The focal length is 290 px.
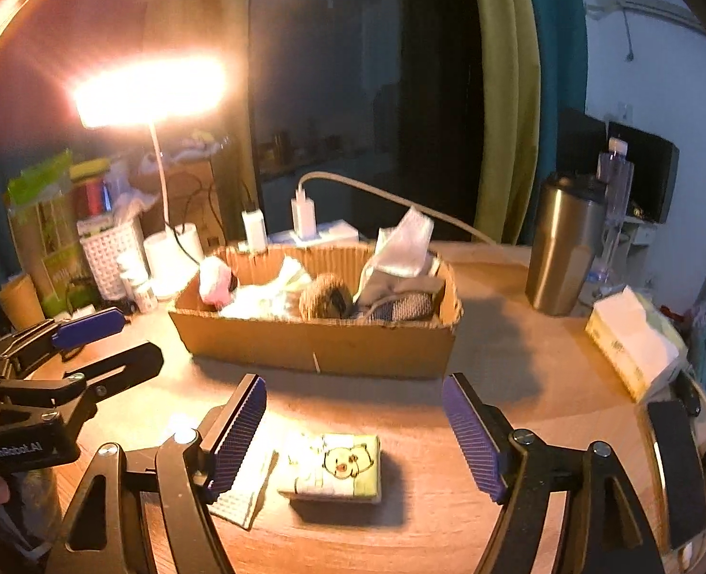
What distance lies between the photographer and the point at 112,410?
0.664 feet

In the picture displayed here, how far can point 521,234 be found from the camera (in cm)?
87.5

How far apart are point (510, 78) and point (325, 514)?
0.986 meters

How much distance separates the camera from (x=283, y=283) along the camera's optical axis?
0.299 m

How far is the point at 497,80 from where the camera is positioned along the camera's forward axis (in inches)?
24.00

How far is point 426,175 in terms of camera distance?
84.5 centimetres

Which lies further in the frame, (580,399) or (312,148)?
(312,148)

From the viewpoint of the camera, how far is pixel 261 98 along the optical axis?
1.952 feet

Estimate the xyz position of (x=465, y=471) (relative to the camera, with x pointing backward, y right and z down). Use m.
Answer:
(-0.168, 0.080, 0.130)

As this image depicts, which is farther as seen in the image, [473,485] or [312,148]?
[312,148]

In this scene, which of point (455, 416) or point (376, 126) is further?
point (376, 126)

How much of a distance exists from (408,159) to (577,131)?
0.968m

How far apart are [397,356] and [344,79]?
2.436 ft

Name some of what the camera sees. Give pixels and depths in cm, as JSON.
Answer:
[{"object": "wooden table", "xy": [526, 368], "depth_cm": 24.3}, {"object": "steel tumbler", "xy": [561, 243], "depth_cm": 25.9}, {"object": "cardboard box", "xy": [320, 344], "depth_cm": 22.7}]

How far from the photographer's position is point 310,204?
437mm

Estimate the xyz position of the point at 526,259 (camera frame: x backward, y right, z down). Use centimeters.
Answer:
(-43.2, 29.0, -4.9)

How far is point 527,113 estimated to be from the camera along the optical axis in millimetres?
667

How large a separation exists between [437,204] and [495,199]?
0.623ft
